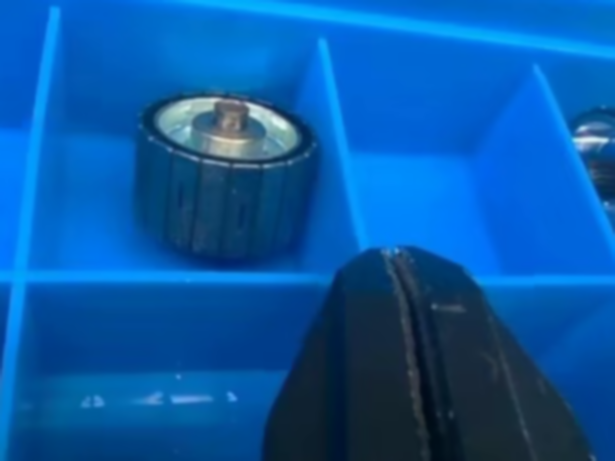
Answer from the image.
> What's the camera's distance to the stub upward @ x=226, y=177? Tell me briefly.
Somewhere near 0.114 m.
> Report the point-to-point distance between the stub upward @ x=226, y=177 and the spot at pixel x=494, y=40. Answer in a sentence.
That's roughly 0.065 m.
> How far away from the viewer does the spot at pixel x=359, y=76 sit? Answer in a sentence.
The depth is 0.137 m.
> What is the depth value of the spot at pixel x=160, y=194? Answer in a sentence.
It's 0.119 m away.
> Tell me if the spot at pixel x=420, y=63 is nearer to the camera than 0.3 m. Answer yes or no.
Yes.
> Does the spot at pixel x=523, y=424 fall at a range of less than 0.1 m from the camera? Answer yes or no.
Yes.
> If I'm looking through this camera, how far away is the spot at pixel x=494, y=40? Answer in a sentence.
It's about 0.136 m away.
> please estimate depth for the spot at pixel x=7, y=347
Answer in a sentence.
That's 0.084 m.
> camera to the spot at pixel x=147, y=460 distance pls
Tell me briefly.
Roughly 0.112 m.
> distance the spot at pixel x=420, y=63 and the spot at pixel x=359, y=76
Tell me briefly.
Close to 0.013 m.
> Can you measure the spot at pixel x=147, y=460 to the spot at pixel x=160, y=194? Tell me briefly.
Roughly 0.046 m in a straight line.
